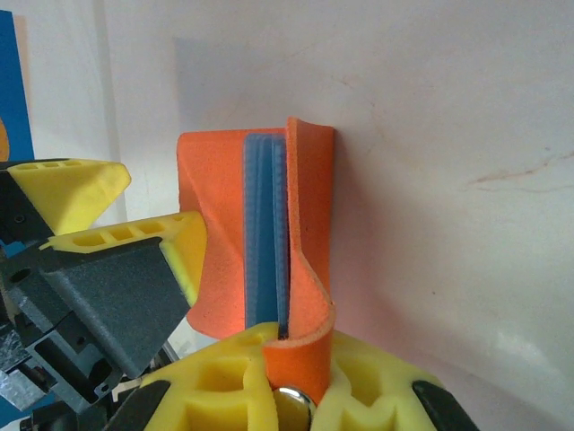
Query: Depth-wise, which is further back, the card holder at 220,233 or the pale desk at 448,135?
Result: That's the card holder.
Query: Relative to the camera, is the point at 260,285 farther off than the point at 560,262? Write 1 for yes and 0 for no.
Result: 1
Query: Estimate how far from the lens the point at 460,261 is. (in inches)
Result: Roughly 3.9 in.
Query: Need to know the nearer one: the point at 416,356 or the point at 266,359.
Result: the point at 266,359
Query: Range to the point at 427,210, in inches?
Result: Close to 4.2 in.
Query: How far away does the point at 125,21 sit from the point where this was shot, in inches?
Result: That's 17.9 in.
